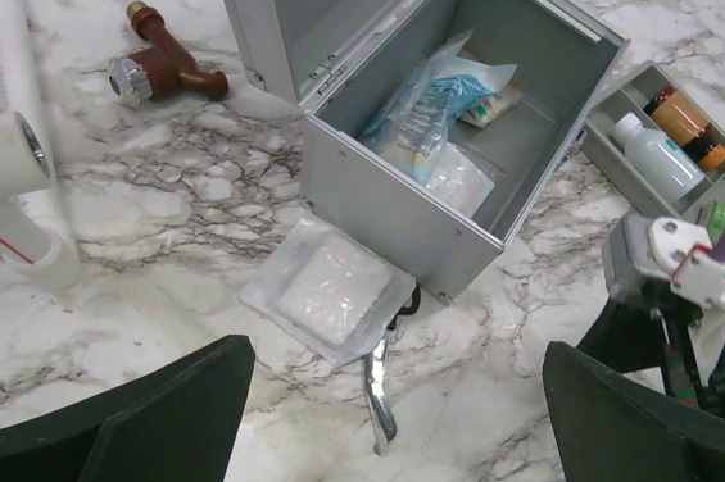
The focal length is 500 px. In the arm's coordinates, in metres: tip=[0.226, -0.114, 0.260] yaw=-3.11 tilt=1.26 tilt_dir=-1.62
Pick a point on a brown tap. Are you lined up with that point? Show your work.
Brown tap: at (163, 69)
Spot straight below the gripper: (327, 436)
Offset right in the image ≈ -0.155 m
Offset up in the image ≈ 0.284 m
Image right, in the arm's axes = (cos(yaw), sin(yaw)) = (cos(-3.11), sin(-3.11)) = (-1.000, -0.032)
Image up, in the arm's axes = (-sin(yaw), cos(yaw)) = (0.032, -1.000)
Move = offset right × image right + offset up × image up = -0.155 × (-1.000, -0.032) + 0.284 × (0.032, -1.000) = (0.164, -0.279) m
New position = tip + move = (0.226, -0.114) + (0.164, -0.279) = (0.390, -0.393) m
Distance to move = √(0.164² + (-0.279)²) = 0.324 m
Lined up (within 0.02 m)? 0.324 ≥ 0.02, so no
